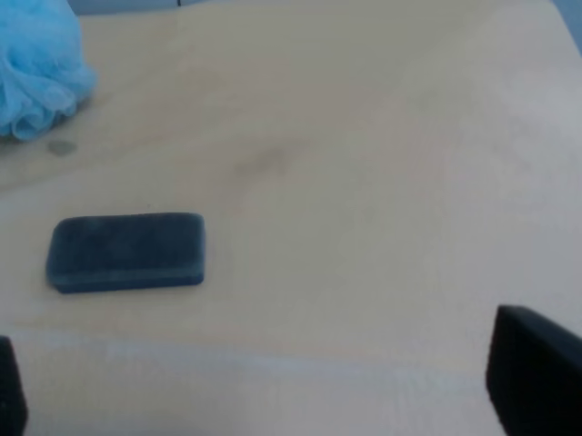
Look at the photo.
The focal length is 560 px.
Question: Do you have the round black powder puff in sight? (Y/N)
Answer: N

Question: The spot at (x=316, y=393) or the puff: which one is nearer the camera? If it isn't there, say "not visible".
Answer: the spot at (x=316, y=393)

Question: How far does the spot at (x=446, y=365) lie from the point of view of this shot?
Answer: 15.0 in

